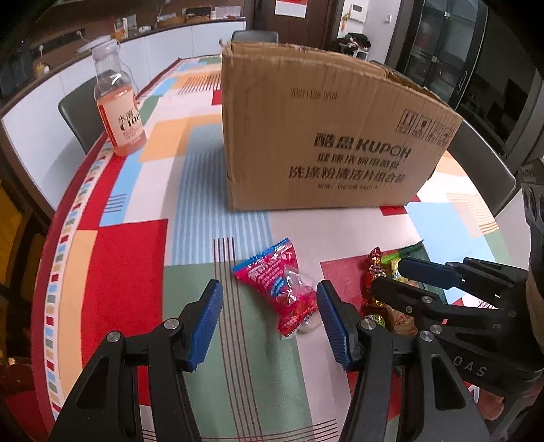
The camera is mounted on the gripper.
Looking at this photo, what's the depth of the point at (310,159) in cm? Just the number. 16.3
Nearer to camera: the point at (253,193), or the point at (248,349)? point at (248,349)
Taking depth into account, what's the distance between the point at (310,159) and the point at (248,349) in cm? Just the number. 16.1
Length of the straight line joining the point at (286,128) and the point at (253,193) in cm? Just the number. 7.2
What distance separates the point at (305,317) from the camera in cm? Just the number. 14.0
Need depth of the point at (290,198) from the camera. Use cm. Just the number. 20.4
